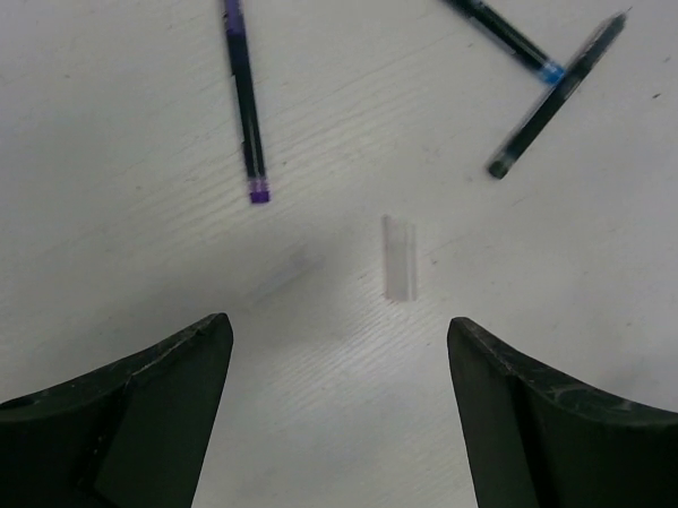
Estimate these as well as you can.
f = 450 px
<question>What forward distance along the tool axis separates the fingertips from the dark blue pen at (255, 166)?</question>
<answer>Approximately 3.5 in.</answer>
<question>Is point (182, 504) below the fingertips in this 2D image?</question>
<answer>Yes.</answer>
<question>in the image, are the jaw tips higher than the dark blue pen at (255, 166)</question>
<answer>No.</answer>
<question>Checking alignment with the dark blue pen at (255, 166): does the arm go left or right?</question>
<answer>Left.</answer>
